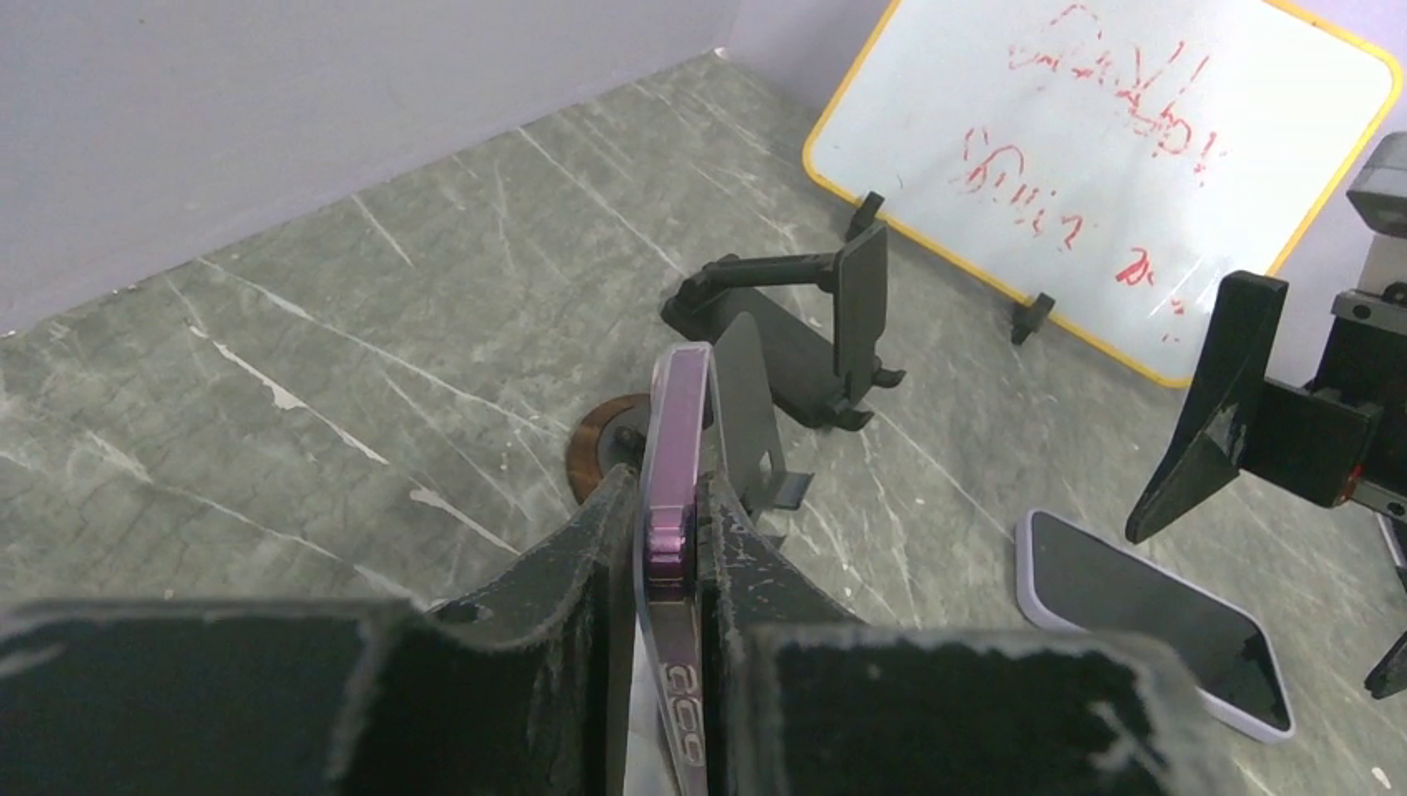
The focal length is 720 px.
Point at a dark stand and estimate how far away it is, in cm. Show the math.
Location: (705, 310)
Endpoints: (771, 258), (808, 427)
Size in the image = sqrt((808 - 771)**2 + (427 - 258)**2) = 173 px
True size ~ 9.5 cm
Depth = focal length * true size / size in the image = 720 * 9.5 / 173 = 39.5 cm
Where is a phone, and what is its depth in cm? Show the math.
Location: (1092, 587)
Endpoints: (1018, 554), (1284, 693)
Size in the image = sqrt((1284 - 1018)**2 + (693 - 554)**2) = 300 px
True size ~ 15.5 cm
Depth = focal length * true size / size in the image = 720 * 15.5 / 300 = 37.2 cm
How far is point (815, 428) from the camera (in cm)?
40.0
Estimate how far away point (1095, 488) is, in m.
0.456
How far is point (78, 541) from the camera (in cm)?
23.5
